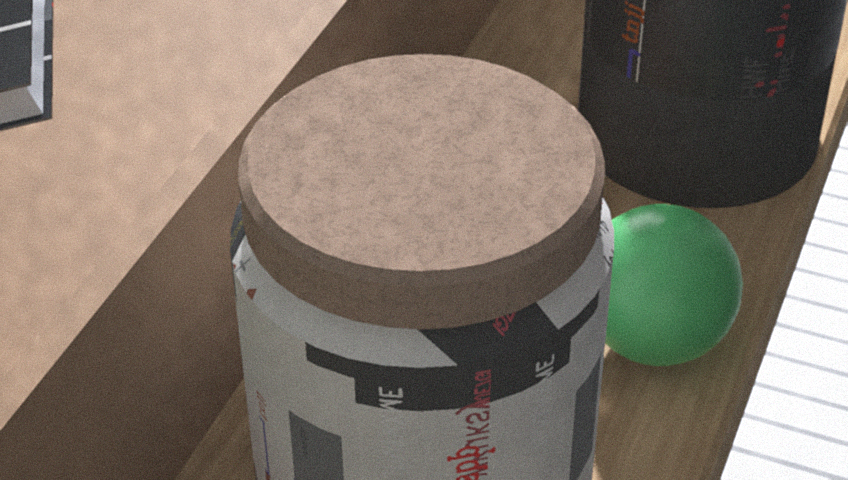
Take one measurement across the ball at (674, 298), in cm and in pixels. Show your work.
Actual span ≈ 4.1 cm
Opposite edges: (670, 364), (680, 207)
Span in pixels = √((680 - 670)² + (364 - 207)²) = 157 px
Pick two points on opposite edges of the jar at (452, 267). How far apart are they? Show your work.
Actual span ≈ 7.6 cm
Opposite edges: (232, 267), (611, 267)
Span in pixels = 611 - 232 = 379 px
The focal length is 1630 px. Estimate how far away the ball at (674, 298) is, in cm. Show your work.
Depth = focal length · actual span / span in pixels = 1630 · 4.1 / 157 = 42.6 cm
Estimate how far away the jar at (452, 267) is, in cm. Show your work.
Depth = focal length · actual span / span in pixels = 1630 · 7.6 / 379 = 32.7 cm
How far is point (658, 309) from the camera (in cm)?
41.2
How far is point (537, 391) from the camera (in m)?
0.323
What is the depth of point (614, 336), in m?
0.422
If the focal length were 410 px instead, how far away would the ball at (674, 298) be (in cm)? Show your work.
Depth = focal length · actual span / span in pixels = 410 · 4.1 / 157 = 10.7 cm
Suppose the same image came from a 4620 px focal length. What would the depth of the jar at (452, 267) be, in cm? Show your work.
Depth = focal length · actual span / span in pixels = 4620 · 7.6 / 379 = 92.6 cm
